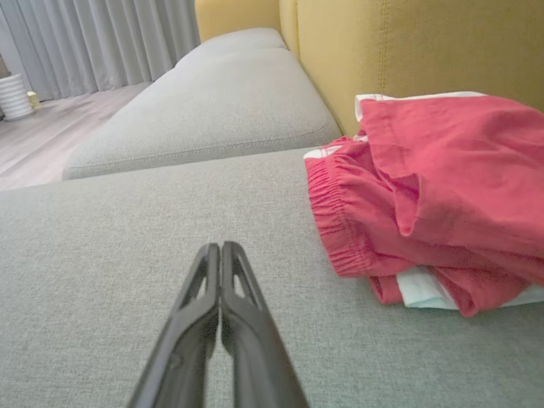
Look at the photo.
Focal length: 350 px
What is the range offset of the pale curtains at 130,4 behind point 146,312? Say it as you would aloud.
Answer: three hundred eight centimetres
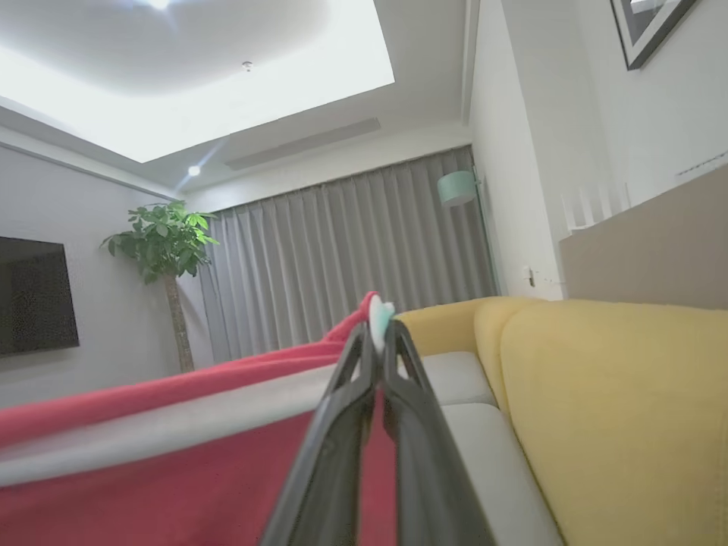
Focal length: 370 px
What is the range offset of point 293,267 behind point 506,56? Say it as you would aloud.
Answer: two hundred fourteen centimetres
